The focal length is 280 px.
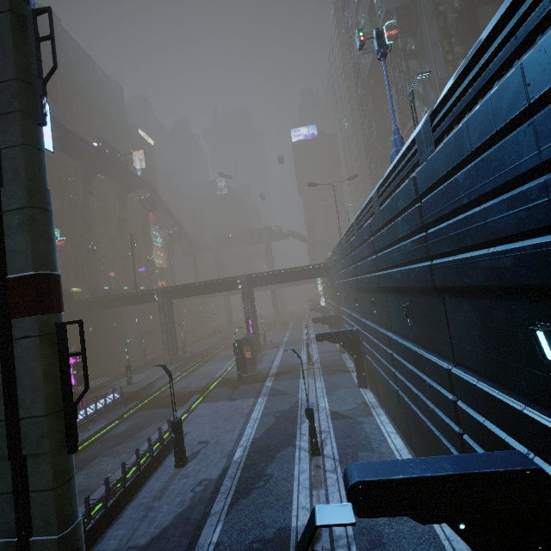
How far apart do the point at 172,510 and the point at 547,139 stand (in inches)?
671

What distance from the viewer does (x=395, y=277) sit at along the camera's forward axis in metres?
11.7

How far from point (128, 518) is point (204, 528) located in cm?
379

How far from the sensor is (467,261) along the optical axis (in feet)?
21.3

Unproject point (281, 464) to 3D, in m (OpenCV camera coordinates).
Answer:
(0.33, 9.80, 14.28)

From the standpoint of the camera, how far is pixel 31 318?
7.12 metres

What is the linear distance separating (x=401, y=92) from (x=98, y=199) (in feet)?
222

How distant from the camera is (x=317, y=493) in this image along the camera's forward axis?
11.9 meters

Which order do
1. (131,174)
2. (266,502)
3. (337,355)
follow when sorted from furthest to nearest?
(131,174) → (337,355) → (266,502)

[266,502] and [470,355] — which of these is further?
[266,502]

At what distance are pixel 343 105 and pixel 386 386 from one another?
84069 mm

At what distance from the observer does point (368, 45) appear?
3722 centimetres

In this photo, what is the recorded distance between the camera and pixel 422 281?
913 cm

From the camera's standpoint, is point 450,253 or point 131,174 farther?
point 131,174

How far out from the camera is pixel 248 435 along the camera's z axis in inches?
700

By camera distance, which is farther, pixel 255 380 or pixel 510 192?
pixel 255 380

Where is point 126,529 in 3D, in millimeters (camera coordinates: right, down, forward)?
(-6157, 10547, 11422)

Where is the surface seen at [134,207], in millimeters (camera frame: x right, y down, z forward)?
(-40779, -19828, 79812)

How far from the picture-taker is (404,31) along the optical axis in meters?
34.4

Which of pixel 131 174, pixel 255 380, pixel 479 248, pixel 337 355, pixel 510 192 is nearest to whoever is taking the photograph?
pixel 510 192

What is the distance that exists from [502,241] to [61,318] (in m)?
10.7

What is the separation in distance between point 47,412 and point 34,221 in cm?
497

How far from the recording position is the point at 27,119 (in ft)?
24.9
